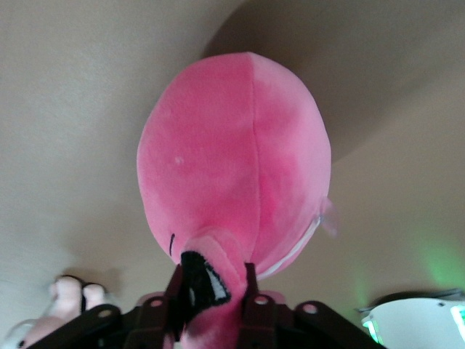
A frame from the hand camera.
How far do the arm's fingertips sit from the pink toy at (x=233, y=160)?
Approximately 71 mm
